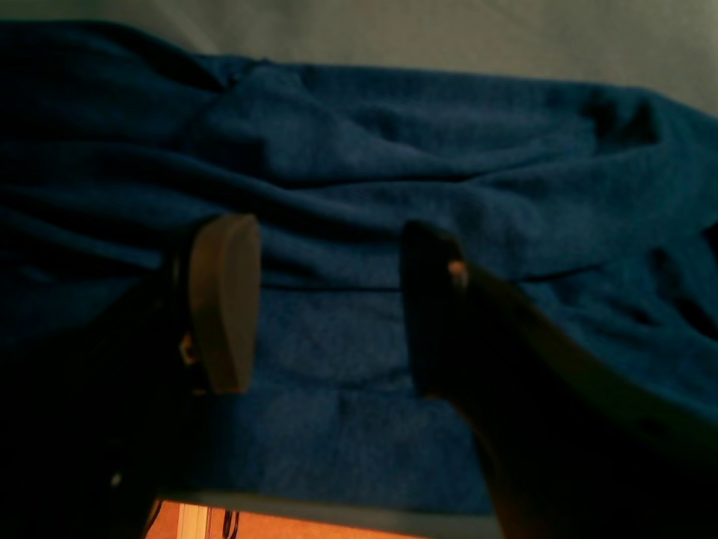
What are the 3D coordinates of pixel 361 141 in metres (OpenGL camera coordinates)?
(0.001, 0.059, -0.190)

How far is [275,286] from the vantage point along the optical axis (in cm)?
19.3

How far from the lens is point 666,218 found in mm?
194

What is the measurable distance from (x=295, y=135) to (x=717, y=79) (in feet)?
0.71

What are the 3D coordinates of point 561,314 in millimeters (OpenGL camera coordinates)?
(93, -21, -197)

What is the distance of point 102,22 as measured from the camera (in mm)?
196

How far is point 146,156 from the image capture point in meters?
0.18

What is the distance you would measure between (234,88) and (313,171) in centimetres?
5.5

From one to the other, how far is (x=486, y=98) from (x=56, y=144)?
0.695 feet

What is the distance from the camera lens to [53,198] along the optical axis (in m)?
0.18

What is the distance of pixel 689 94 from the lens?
0.22 m

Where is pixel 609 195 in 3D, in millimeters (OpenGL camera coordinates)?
(110, 33, -190)

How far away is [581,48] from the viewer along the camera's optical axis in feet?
0.72

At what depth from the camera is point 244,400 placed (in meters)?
0.19

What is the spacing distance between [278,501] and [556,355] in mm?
171

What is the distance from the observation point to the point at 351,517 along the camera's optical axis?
193 millimetres

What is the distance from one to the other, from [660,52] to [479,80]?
0.314ft

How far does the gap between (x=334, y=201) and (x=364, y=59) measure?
83mm
